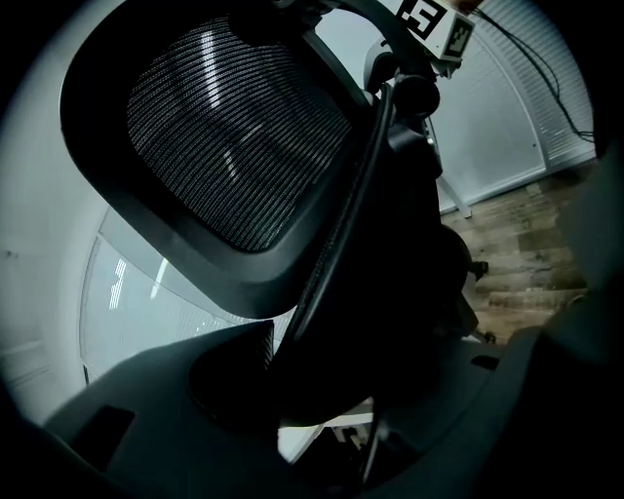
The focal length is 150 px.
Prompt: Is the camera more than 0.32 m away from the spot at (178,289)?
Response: Yes

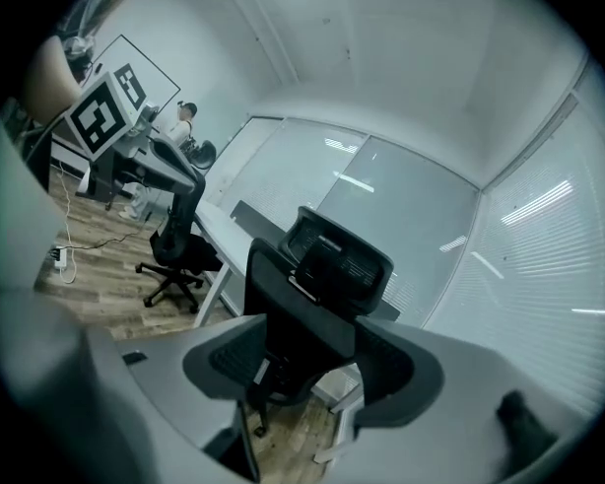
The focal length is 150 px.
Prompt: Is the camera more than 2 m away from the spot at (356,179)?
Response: No

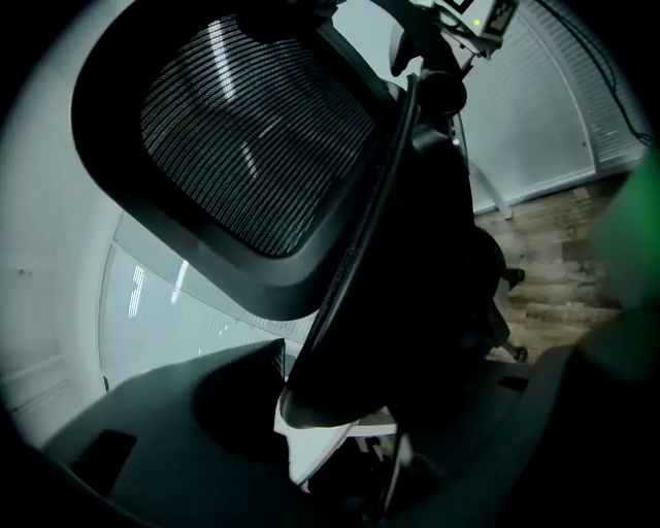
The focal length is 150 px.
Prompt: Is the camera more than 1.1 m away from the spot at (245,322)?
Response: No

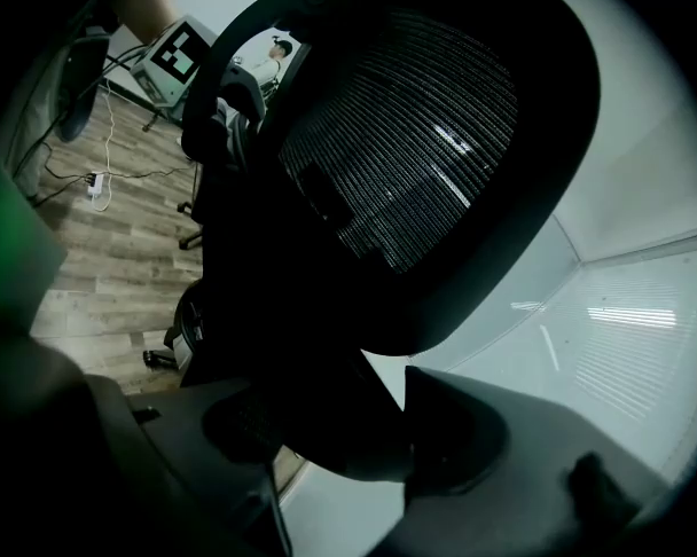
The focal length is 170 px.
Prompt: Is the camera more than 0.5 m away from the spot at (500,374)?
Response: Yes

